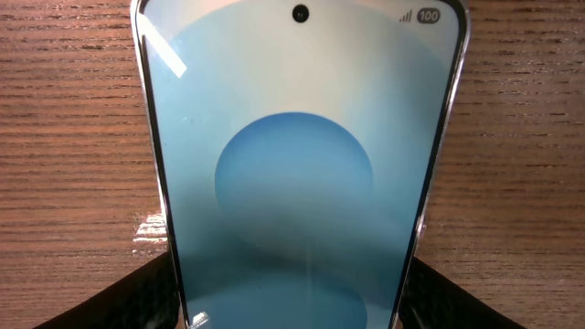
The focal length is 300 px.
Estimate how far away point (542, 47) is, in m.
0.072
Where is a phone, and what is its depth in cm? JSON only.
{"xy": [299, 88], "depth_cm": 6.3}
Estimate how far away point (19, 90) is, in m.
0.075
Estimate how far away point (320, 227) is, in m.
0.076
